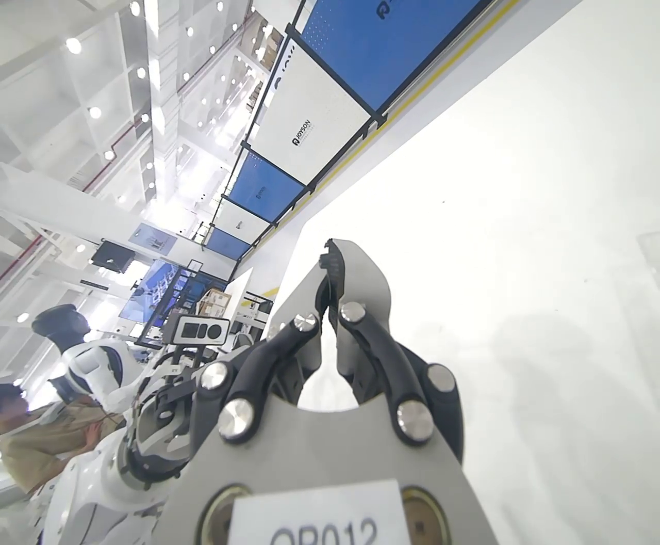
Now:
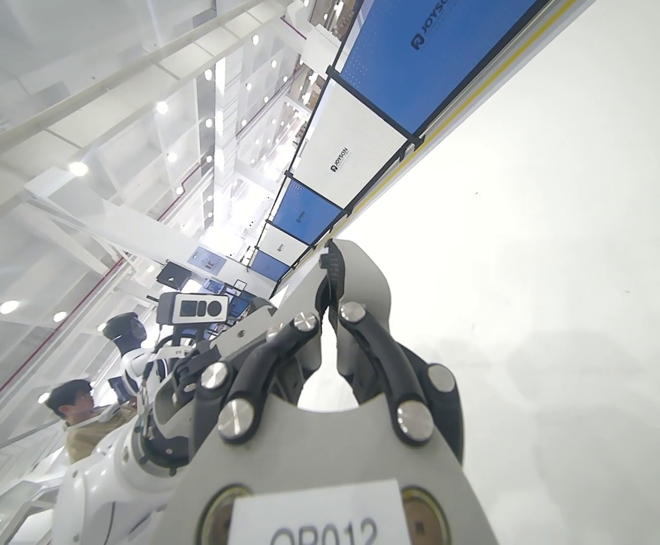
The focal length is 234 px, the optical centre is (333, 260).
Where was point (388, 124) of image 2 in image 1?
[352, 98]
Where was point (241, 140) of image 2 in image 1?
[184, 97]
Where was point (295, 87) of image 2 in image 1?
[246, 39]
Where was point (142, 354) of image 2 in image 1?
[88, 349]
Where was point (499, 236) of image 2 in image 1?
[467, 250]
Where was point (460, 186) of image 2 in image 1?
[432, 193]
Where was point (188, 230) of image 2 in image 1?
[126, 203]
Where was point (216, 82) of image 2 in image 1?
[147, 21]
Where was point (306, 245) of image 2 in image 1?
[267, 223]
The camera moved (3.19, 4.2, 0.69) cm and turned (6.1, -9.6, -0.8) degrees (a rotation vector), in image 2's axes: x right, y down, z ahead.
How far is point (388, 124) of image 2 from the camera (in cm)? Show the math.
In image 1: (352, 98)
Lens distortion: small
Corrected for the turn = (352, 98) rotated by (-6.1, 9.6, 0.8) degrees = (392, 129)
Parallax in y = 129 - 124 = 5 px, too small to triangulate
Estimated depth ≈ 231.0 cm
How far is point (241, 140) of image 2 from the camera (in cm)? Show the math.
In image 1: (184, 97)
Lens distortion: small
Corrected for the turn = (184, 97) rotated by (-6.1, 9.6, 0.8) degrees = (243, 141)
Parallax in x = 243 - 241 = 2 px, too small to triangulate
Estimated depth ≈ 647.4 cm
